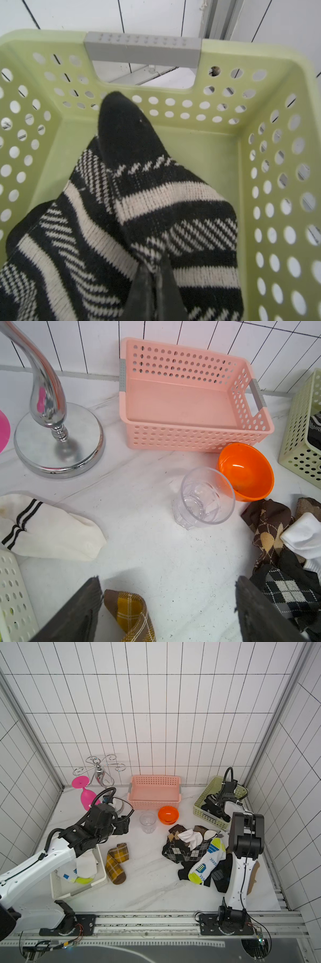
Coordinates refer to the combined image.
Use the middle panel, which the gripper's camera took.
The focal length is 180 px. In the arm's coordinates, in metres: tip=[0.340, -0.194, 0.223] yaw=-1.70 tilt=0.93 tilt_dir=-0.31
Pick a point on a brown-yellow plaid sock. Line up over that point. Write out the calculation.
Brown-yellow plaid sock: at (132, 612)
Going straight down, the gripper lands at: (131, 577)
Error right in the image ≈ 0.001 m
Error up in the image ≈ -0.037 m
Image right, in the arm's axes = (cos(yaw), sin(yaw)) = (cos(-1.70), sin(-1.70)) = (-0.129, -0.992)
Image up, in the arm's axes = (-sin(yaw), cos(yaw)) = (0.992, -0.129)
Move = error right · image right + error up · image up = 0.001 · (-0.129, -0.992) + (-0.037) · (0.992, -0.129) = (-0.037, 0.004) m
Target = tip + move = (0.340, -0.194) + (-0.037, 0.004) = (0.303, -0.190) m
Distance to move = √((-0.037)² + 0.004²) = 0.037 m
Lined up already (within 0.02 m)? 0.037 ≥ 0.02, so no
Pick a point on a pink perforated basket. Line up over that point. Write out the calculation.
Pink perforated basket: at (187, 437)
Going straight down, the gripper lands at: (131, 577)
Error right in the image ≈ 0.087 m
Error up in the image ≈ 0.219 m
Image right, in the arm's axes = (cos(yaw), sin(yaw)) = (cos(-1.70), sin(-1.70)) = (-0.129, -0.992)
Image up, in the arm's axes = (-sin(yaw), cos(yaw)) = (0.992, -0.129)
Move = error right · image right + error up · image up = 0.087 · (-0.129, -0.992) + 0.219 · (0.992, -0.129) = (0.206, -0.115) m
Target = tip + move = (0.340, -0.194) + (0.206, -0.115) = (0.546, -0.309) m
Distance to move = √(0.206² + (-0.115)²) = 0.236 m
Lined up already (within 0.02 m)? 0.236 ≥ 0.02, so no
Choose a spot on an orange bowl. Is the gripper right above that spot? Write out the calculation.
Orange bowl: at (248, 472)
Going straight down, the gripper lands at: (131, 577)
Error right in the image ≈ 0.223 m
Error up in the image ≈ 0.178 m
Image right, in the arm's axes = (cos(yaw), sin(yaw)) = (cos(-1.70), sin(-1.70)) = (-0.129, -0.992)
Image up, in the arm's axes = (-sin(yaw), cos(yaw)) = (0.992, -0.129)
Move = error right · image right + error up · image up = 0.223 · (-0.129, -0.992) + 0.178 · (0.992, -0.129) = (0.148, -0.244) m
Target = tip + move = (0.340, -0.194) + (0.148, -0.244) = (0.488, -0.438) m
Distance to move = √(0.148² + (-0.244)²) = 0.285 m
Lined up (within 0.02 m)? 0.285 ≥ 0.02, so no
